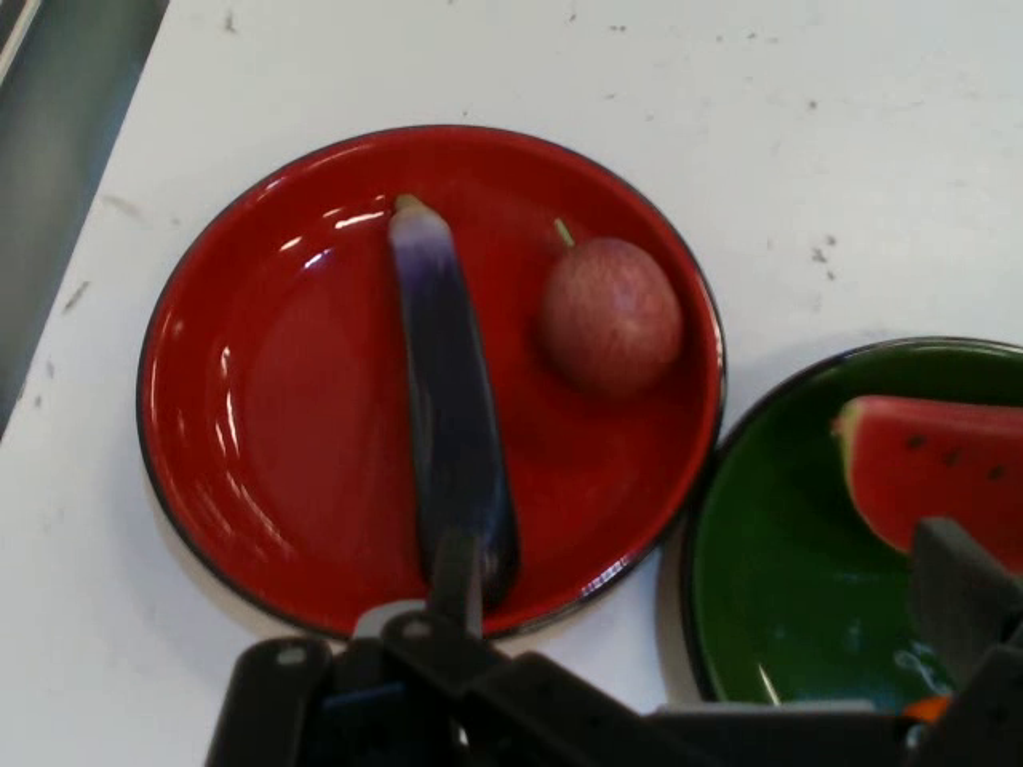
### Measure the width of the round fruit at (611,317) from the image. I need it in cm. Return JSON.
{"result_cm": 6}

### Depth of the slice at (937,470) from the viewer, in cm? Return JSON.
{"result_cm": 34}

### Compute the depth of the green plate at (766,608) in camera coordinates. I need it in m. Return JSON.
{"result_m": 0.38}

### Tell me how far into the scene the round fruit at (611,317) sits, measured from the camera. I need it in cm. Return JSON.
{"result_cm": 38}

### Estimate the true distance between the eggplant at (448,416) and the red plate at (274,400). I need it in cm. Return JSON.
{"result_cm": 9}

